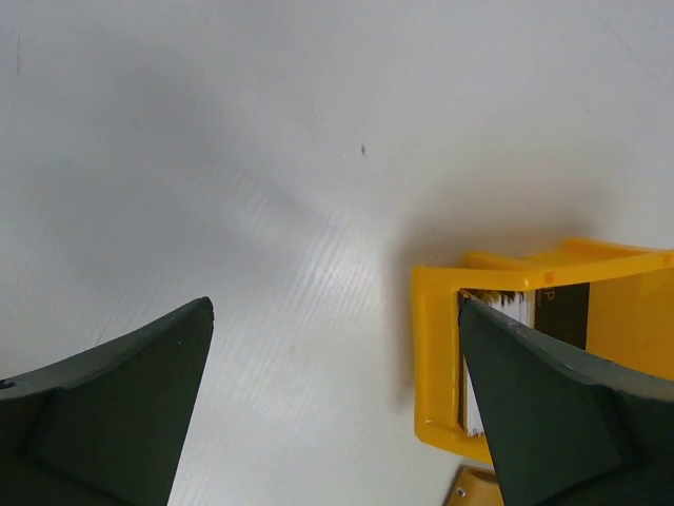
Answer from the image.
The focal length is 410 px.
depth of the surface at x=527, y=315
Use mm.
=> roughly 248 millimetres
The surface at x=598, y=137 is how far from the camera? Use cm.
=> roughly 30.5 centimetres
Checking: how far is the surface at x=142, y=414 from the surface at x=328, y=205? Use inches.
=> roughly 7.0 inches
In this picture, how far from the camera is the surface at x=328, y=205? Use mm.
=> roughly 254 millimetres
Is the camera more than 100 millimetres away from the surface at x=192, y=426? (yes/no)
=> yes
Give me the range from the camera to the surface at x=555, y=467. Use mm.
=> roughly 84 millimetres
